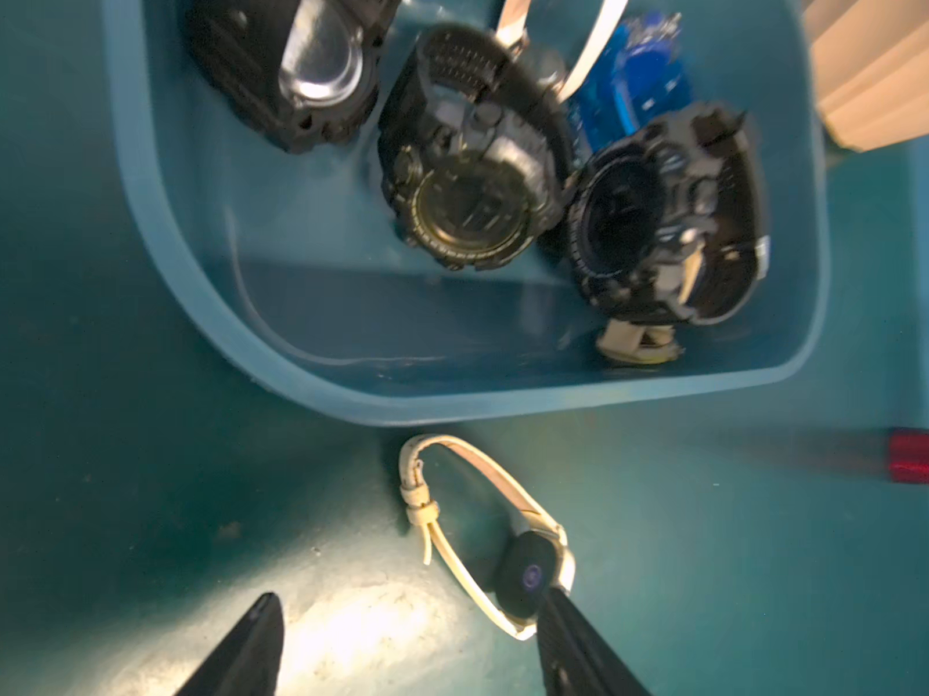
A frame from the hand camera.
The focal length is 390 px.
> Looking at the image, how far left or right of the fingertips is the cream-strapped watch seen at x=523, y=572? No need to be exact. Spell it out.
Right: four centimetres
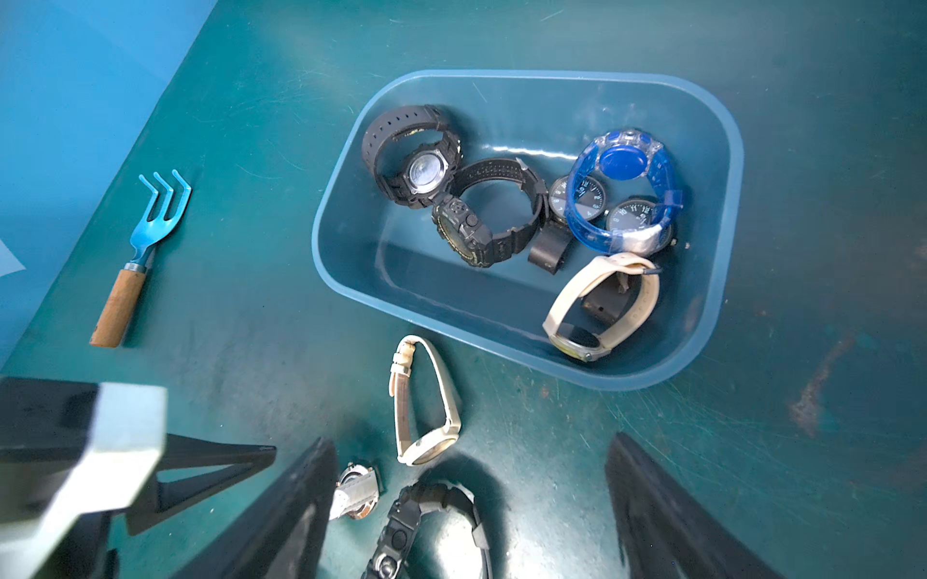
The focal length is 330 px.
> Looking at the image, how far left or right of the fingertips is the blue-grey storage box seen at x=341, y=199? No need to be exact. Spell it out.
Left: nine centimetres
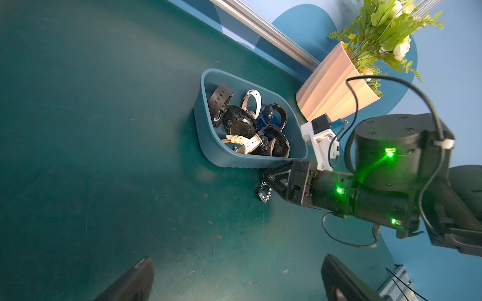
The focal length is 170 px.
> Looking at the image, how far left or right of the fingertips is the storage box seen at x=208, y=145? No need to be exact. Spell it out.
Left: five centimetres
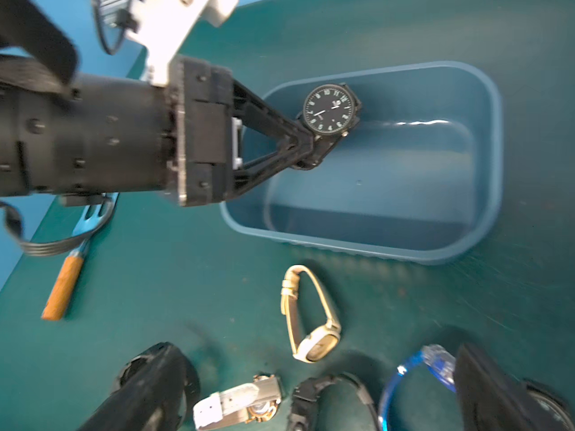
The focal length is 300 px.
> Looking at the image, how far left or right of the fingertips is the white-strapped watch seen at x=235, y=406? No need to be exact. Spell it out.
Left: six centimetres
